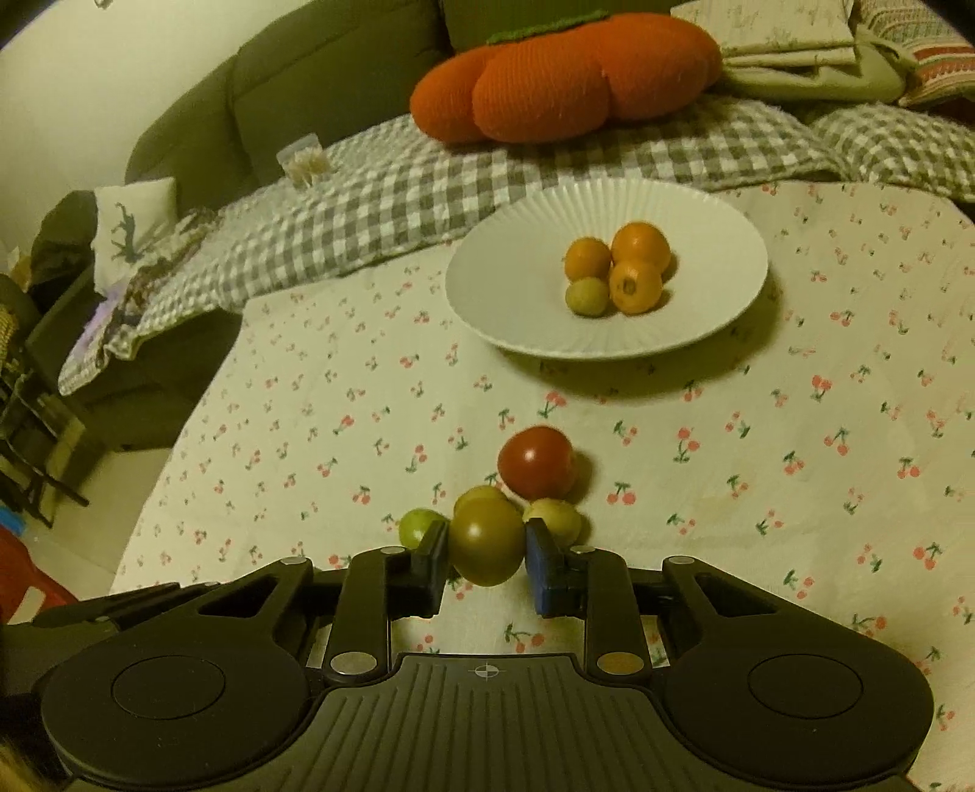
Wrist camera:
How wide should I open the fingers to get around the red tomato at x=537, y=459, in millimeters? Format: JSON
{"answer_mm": 37}

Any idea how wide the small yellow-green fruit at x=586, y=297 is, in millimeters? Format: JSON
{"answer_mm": 29}

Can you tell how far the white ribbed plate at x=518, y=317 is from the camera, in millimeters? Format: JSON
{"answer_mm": 281}

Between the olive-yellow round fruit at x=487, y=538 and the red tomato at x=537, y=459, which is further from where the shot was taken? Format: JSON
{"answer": "red tomato"}

